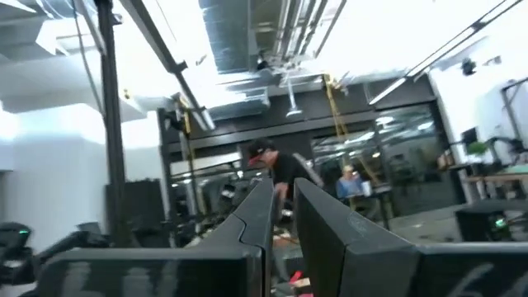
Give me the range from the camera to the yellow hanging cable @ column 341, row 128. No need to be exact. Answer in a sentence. From the lens, the yellow hanging cable @ column 341, row 128 is about 5321 millimeters away.
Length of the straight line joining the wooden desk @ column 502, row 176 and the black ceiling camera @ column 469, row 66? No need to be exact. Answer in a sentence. Measured in 3D, the distance from the wooden desk @ column 502, row 176 to the black ceiling camera @ column 469, row 66 is 3095 millimeters.
